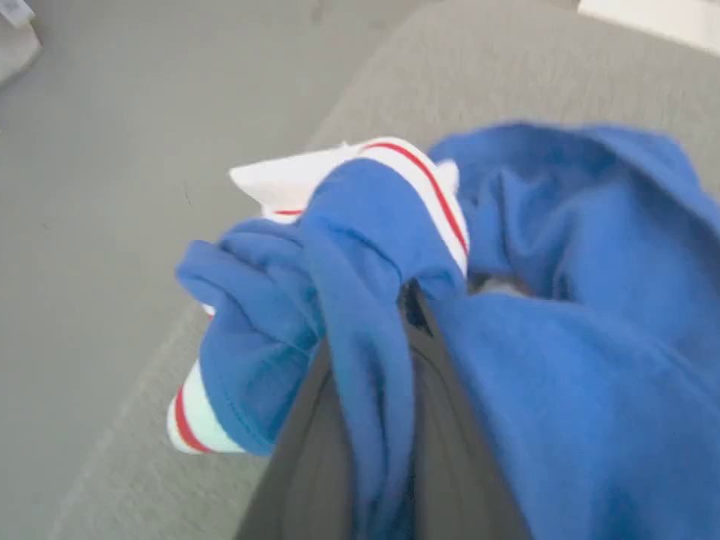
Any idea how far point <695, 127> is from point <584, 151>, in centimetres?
7.3
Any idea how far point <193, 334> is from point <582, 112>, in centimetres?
23.7
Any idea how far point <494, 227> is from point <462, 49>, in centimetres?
12.9
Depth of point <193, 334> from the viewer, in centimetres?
19.9
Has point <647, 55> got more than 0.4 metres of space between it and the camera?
No
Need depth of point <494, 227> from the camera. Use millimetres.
162
